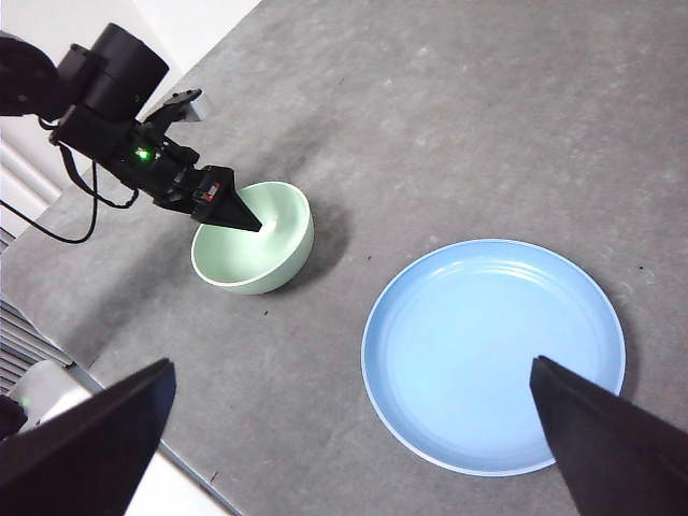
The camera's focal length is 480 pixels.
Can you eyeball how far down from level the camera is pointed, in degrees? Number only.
50
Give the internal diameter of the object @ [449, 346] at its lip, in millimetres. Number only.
187
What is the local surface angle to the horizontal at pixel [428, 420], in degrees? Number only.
7
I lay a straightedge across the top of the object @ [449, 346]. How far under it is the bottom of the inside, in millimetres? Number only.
18
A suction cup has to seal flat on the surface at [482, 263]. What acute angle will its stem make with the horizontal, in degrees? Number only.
61
